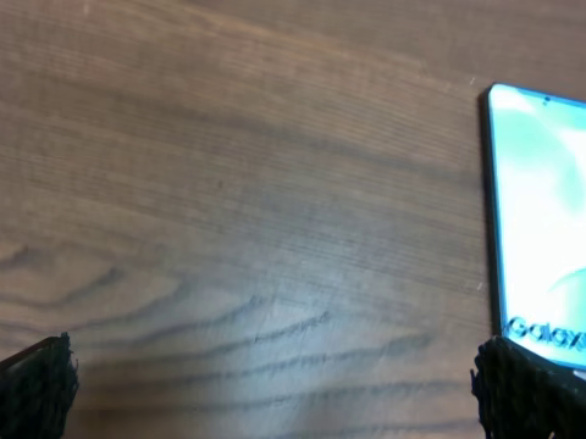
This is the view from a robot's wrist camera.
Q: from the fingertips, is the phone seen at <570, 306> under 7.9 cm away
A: no
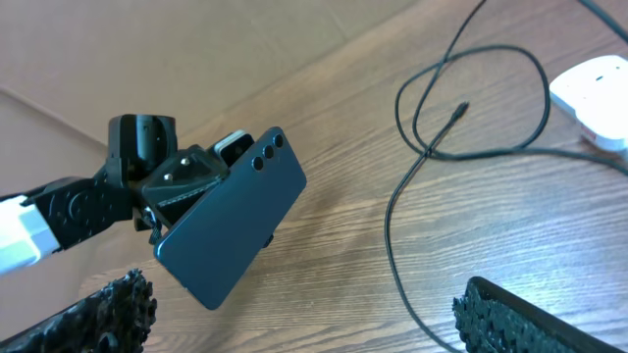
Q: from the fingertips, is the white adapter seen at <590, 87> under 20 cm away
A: no
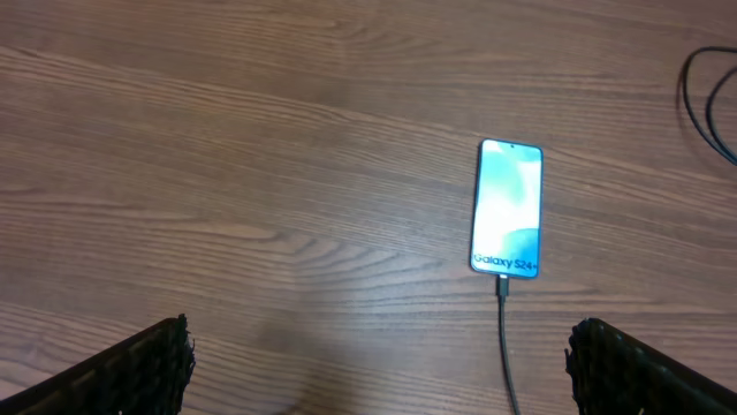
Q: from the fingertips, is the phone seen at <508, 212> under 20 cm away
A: no
